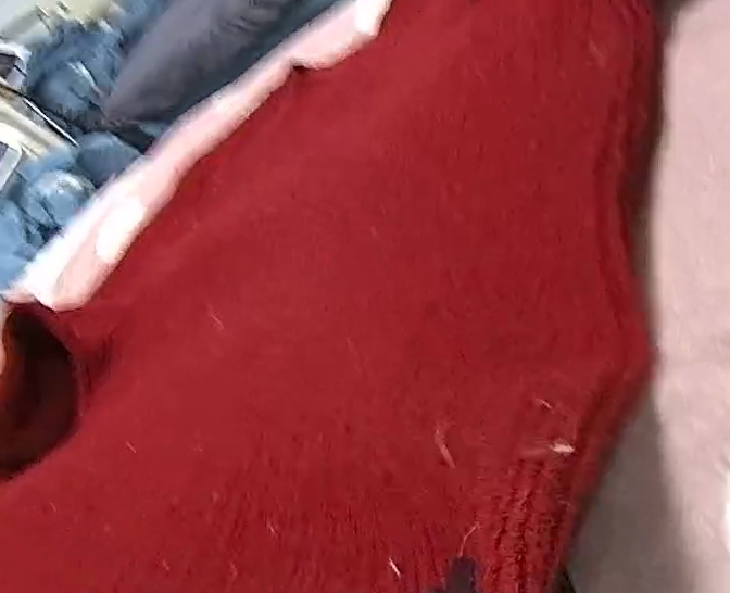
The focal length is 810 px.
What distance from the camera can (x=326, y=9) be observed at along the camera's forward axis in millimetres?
1202

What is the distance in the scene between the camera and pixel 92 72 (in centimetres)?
191.2

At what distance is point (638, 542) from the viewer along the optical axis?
17.4cm

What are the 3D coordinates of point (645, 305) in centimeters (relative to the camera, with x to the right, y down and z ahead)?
(7.7, 0.2, 21.4)

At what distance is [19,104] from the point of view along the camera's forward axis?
56.08 inches

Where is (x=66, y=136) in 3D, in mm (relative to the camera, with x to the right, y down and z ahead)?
(-600, -323, 1511)

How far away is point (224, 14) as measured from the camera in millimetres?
1360

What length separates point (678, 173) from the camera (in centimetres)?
23.2

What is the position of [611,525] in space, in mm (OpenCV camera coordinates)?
(59, 55, 183)

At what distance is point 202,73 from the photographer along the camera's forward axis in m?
1.490

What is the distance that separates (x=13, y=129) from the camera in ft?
4.636

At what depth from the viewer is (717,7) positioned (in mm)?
259
